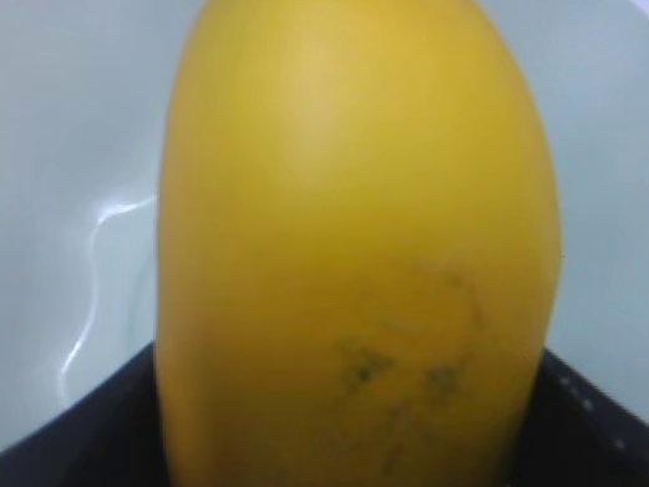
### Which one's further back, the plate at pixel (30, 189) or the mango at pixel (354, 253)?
the plate

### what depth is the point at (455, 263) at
8.1 centimeters

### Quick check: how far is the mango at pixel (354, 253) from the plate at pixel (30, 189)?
11.7 centimeters

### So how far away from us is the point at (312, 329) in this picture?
7.8 centimeters

